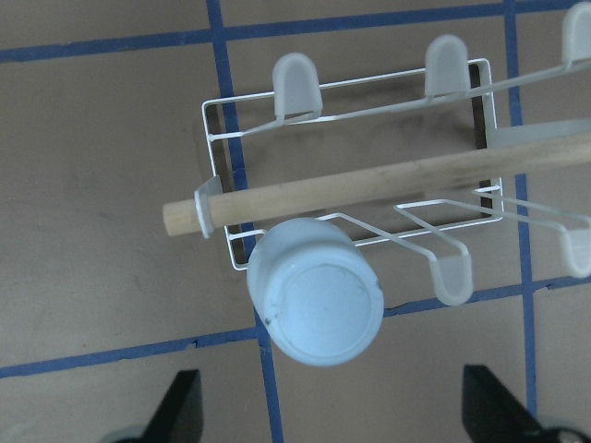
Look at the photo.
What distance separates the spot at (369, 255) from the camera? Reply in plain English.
The spot at (369, 255) appears at a camera distance of 36.3 centimetres.

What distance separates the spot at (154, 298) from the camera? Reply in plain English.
The spot at (154, 298) appears at a camera distance of 34.7 centimetres.

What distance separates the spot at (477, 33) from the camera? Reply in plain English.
The spot at (477, 33) appears at a camera distance of 34.7 centimetres.

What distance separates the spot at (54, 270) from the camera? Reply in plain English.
The spot at (54, 270) appears at a camera distance of 33.5 centimetres.

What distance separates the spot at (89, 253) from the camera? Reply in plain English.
The spot at (89, 253) appears at a camera distance of 33.6 centimetres.

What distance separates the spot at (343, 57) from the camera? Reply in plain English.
The spot at (343, 57) appears at a camera distance of 33.7 centimetres.

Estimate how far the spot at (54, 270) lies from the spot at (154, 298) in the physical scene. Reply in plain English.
In the real scene, the spot at (154, 298) and the spot at (54, 270) are separated by 7.9 centimetres, point to point.

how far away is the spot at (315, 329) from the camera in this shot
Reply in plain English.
The spot at (315, 329) lies at roughly 19.6 centimetres from the camera.

